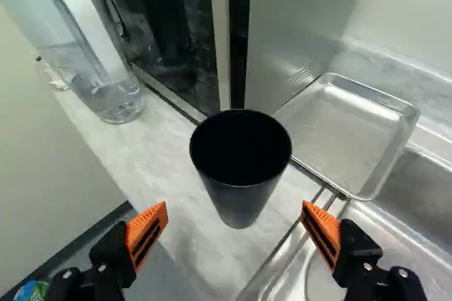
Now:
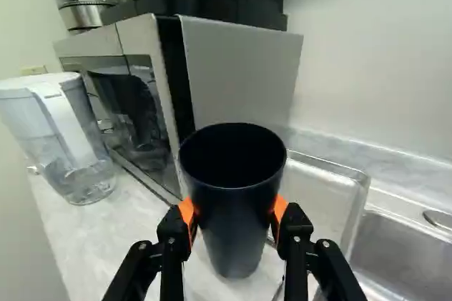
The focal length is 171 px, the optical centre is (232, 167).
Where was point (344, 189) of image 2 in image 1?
[386, 123]
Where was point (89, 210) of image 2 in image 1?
[125, 129]
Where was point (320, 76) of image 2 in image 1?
out of view
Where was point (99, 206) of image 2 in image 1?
[133, 126]
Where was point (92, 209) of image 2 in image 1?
[128, 128]
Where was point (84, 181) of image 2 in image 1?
[114, 99]
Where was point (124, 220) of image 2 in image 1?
[161, 141]
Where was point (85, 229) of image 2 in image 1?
[127, 147]
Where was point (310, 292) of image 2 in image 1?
[335, 212]
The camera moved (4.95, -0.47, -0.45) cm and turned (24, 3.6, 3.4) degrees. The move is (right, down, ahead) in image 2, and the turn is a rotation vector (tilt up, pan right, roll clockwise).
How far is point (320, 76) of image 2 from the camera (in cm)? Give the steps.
Match in image 1: out of view, so can't triangulate
Depth ≈ 46.0 cm
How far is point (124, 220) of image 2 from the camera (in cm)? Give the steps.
Match in image 1: (161, 141)
Lens distortion: small
Without the rotation = (161, 141) rotated by (-24, -3.6, -3.4) degrees = (146, 219)
Shift in x = 146 - 124 = 22 px
Pixels from centre = 146 - 232 = -86 px
Depth = (focal length × move right - pixels from centre × move ahead) / shift = (171 × 4.95 - (-86) × (-0.45)) / 22 = (846.45 - 38.7) / 22 = 807.75 / 22 = 36.7 cm
